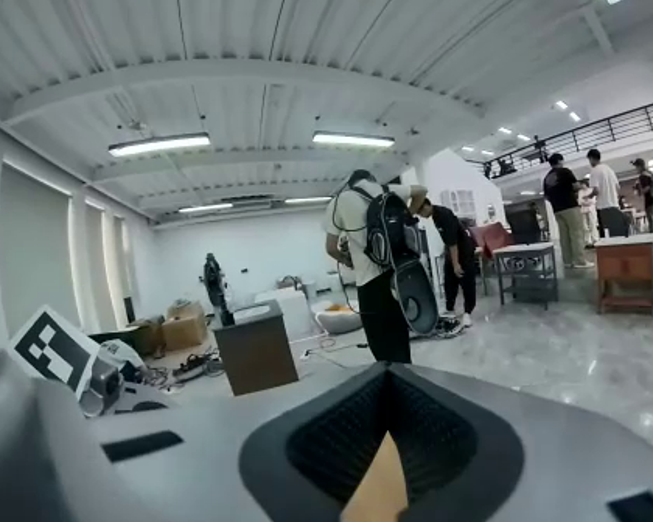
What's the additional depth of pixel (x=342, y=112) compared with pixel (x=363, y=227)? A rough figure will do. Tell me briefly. Something like 1.6 m.
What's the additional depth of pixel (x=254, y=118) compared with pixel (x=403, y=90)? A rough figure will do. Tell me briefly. Something like 0.7 m.
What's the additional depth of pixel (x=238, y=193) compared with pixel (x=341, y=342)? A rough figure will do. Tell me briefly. Something like 2.4 m.
